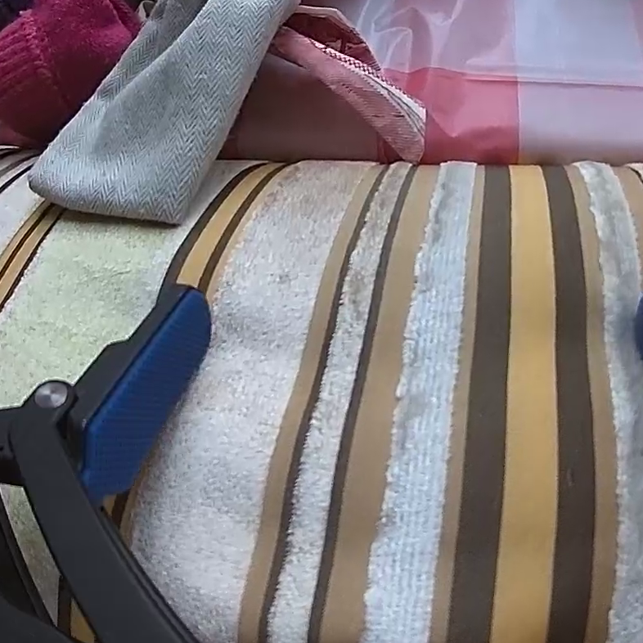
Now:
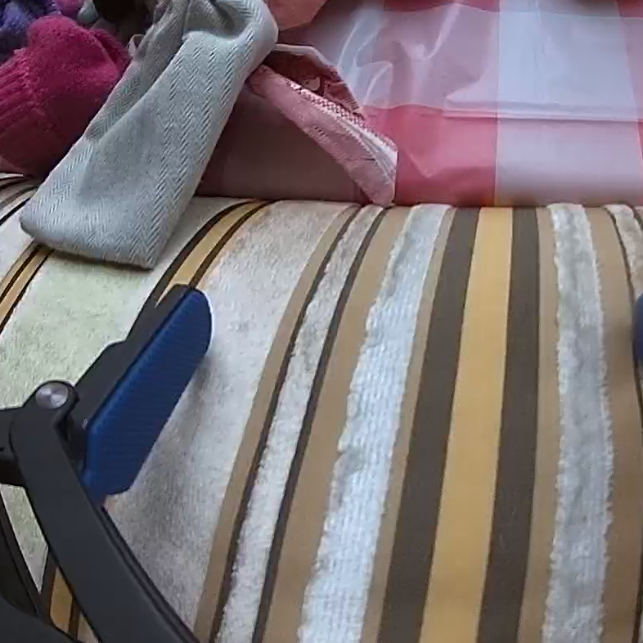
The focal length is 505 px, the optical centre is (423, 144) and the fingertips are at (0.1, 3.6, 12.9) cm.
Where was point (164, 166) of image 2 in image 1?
[193, 119]
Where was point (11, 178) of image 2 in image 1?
[9, 149]
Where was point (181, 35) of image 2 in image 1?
out of view
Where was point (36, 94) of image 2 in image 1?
[43, 54]
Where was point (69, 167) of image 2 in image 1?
[80, 126]
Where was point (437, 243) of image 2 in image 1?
[474, 194]
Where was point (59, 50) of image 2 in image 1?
[69, 9]
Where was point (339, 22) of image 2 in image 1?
out of view
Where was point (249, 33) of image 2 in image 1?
out of view
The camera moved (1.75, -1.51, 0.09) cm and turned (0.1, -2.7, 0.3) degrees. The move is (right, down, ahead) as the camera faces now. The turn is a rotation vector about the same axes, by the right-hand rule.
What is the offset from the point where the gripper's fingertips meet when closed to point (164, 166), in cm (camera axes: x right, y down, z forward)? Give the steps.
In image 1: (193, 119)
Lens distortion: too large to triangulate
Estimated depth ≈ 14.3 cm
Right of the camera ≈ -8.1 cm
Down from the camera ≈ 0.7 cm
From the fingertips = (right, down, depth) − fingertips = (-8.1, 0.7, 14.3) − (0.1, 3.6, 12.9) = (-8.2, -2.9, 1.4) cm
Between the fingers? no
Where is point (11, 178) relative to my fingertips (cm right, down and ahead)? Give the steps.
In image 1: (9, 149)
Lens distortion: too large to triangulate
Estimated depth ≈ 19.7 cm
Right of the camera ≈ -21.4 cm
Down from the camera ≈ 1.8 cm
From the fingertips = (right, down, depth) − fingertips = (-21.4, 1.8, 19.7) − (0.1, 3.6, 12.9) = (-21.5, -1.8, 6.8) cm
Between the fingers? no
